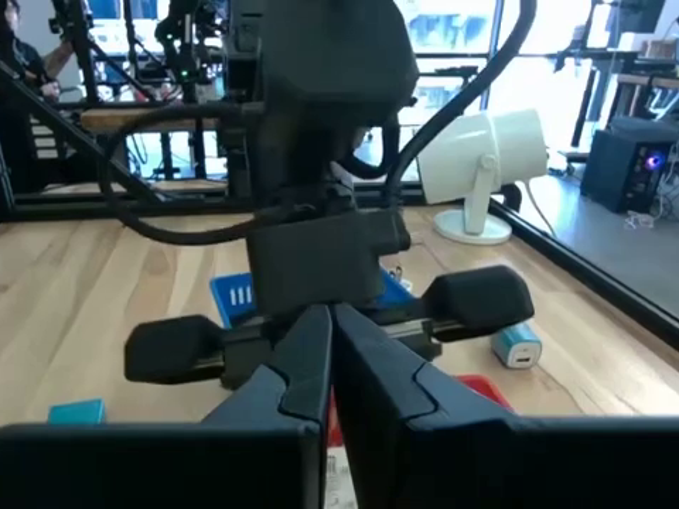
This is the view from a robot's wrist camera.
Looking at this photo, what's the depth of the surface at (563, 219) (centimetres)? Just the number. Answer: 311.1
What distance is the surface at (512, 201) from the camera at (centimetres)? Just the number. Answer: 74.8
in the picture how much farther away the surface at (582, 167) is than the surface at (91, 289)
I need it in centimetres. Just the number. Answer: 320.0
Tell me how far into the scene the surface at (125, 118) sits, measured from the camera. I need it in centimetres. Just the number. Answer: 150.6
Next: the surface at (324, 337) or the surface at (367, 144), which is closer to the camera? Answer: surface at (324, 337)
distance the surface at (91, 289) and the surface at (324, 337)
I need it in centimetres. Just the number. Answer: 46.9
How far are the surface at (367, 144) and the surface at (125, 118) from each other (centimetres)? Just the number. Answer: 154.3
